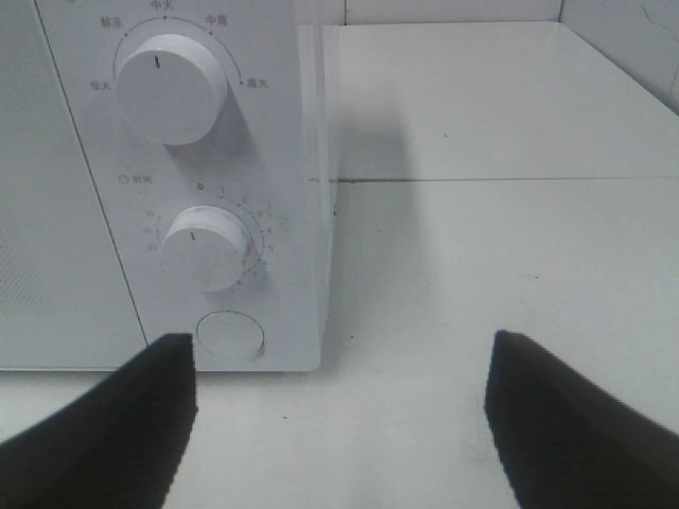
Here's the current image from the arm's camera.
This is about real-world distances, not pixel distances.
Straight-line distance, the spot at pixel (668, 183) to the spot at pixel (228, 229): 45.8 cm.
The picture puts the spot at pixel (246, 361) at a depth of 29.5 cm.
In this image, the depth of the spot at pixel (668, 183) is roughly 50.8 cm.
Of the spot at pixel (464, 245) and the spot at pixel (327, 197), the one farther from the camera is the spot at pixel (464, 245).
